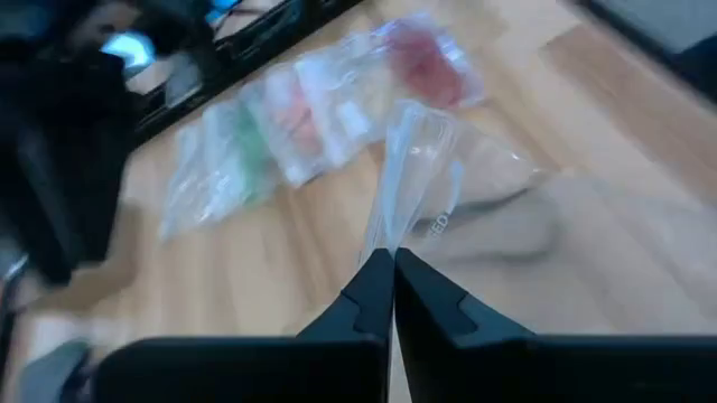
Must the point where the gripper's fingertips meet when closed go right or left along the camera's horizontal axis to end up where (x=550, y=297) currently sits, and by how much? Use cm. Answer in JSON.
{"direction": "right", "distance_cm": 11.6}

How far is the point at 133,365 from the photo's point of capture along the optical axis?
0.110 feet

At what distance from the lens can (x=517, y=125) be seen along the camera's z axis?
0.988ft

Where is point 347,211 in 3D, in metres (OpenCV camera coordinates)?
(-0.012, 0.006, 0.332)

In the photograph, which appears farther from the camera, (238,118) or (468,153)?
(238,118)

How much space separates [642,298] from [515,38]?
24.7cm

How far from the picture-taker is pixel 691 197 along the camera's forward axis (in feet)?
0.76

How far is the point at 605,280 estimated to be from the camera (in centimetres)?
23.1

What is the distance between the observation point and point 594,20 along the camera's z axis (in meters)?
0.32

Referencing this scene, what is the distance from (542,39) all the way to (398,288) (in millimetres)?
333

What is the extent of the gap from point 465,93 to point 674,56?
0.511 ft

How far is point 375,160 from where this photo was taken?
1.125ft

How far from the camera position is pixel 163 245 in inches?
16.13

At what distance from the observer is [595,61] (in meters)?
0.30

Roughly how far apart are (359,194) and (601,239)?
190 mm

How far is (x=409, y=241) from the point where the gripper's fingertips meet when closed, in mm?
189

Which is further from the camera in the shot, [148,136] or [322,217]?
[148,136]

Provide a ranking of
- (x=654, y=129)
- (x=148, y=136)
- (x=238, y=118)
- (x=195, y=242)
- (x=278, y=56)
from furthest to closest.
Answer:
(x=148, y=136) > (x=278, y=56) > (x=238, y=118) > (x=195, y=242) > (x=654, y=129)

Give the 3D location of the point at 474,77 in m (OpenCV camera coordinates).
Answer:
(0.107, -0.119, 0.339)

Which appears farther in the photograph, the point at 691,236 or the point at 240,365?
the point at 691,236

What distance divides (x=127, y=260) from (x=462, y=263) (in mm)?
370

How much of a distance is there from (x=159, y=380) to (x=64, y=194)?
0.15 meters

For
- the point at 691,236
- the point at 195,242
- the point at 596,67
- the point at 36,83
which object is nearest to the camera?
the point at 36,83

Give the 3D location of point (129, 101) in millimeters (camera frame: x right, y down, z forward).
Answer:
(-106, -47, 164)

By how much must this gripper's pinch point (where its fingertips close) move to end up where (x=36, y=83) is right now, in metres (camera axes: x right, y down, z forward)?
(-0.132, -0.065, 0.026)

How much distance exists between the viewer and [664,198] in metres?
0.24

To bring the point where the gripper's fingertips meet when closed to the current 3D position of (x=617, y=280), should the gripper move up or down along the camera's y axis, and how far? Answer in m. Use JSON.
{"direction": "down", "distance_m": 0.029}
